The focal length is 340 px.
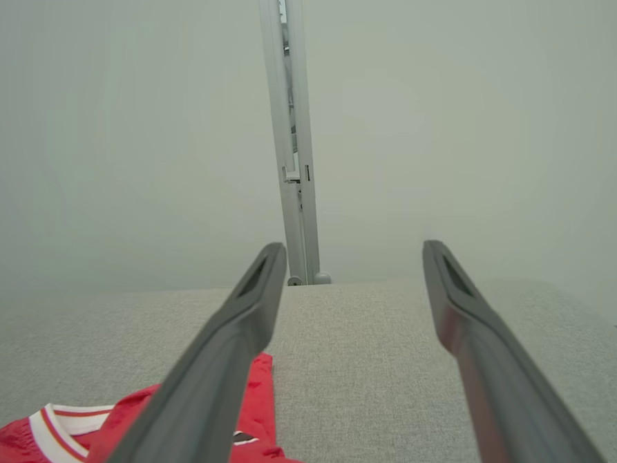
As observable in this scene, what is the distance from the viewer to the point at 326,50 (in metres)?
0.665

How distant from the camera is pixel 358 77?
674mm

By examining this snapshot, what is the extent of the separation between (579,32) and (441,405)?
74.0 cm

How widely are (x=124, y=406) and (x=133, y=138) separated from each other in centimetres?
69.0

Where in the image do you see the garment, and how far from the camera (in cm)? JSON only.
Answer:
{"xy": [39, 446], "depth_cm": 25.8}

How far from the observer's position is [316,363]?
347 mm

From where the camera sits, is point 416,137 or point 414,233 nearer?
point 416,137

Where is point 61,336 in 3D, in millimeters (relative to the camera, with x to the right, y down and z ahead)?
(-301, 128, 436)

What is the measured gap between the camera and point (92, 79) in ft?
2.384

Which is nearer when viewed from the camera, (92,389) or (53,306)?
(92,389)

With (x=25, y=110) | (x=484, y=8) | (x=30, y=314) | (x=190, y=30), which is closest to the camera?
(x=30, y=314)

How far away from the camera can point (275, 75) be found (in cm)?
69.0

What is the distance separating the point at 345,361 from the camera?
348 millimetres

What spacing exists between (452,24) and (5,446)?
82.9cm

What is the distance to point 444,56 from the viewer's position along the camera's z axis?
2.091 ft

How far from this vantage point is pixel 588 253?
73.2 centimetres

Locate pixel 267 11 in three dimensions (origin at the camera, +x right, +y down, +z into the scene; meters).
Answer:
(-0.081, -0.427, 0.652)

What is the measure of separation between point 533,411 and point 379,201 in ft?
2.363
